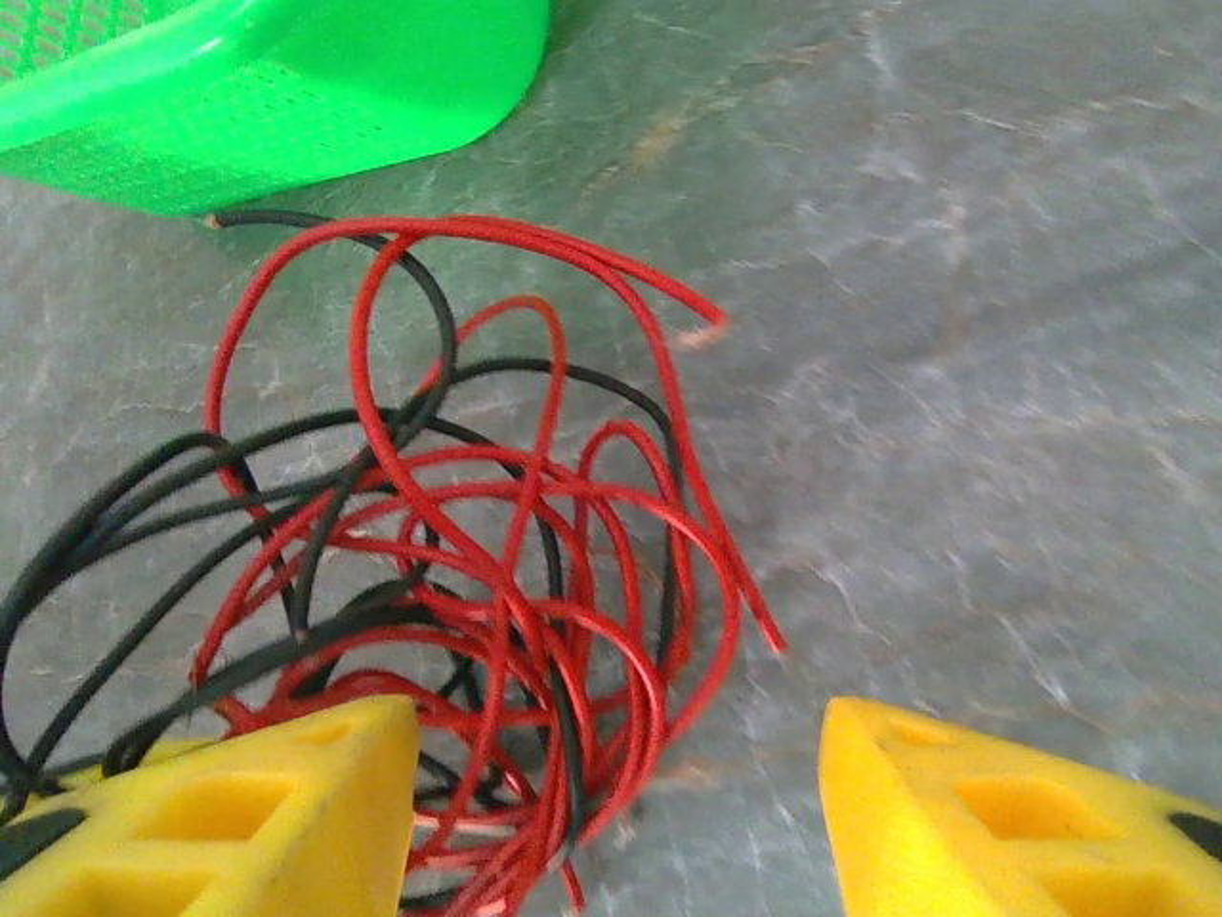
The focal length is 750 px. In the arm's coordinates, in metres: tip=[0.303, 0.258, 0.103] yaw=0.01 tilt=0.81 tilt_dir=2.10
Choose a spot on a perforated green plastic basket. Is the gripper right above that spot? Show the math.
Perforated green plastic basket: pixel (287, 88)
Spot straight below the gripper: (799, 684)
Error right in the picture ≈ -0.104 m
Error up in the picture ≈ 0.146 m
Picture right, in the arm's axes = (cos(yaw), sin(yaw)) = (cos(0.01), sin(0.01)) = (1.000, 0.010)
Picture up, in the arm's axes = (-sin(yaw), cos(yaw)) = (-0.010, 1.000)
Move = error right × picture right + error up × picture up = -0.104 × (1.000, 0.010) + 0.146 × (-0.010, 1.000) = (-0.105, 0.145) m
Target = tip + move = (0.303, 0.258) + (-0.105, 0.145) = (0.198, 0.403) m
Length of the move = √((-0.105)² + 0.145²) = 0.179 m
Lined up (within 0.02 m)? 0.179 ≥ 0.02, so no
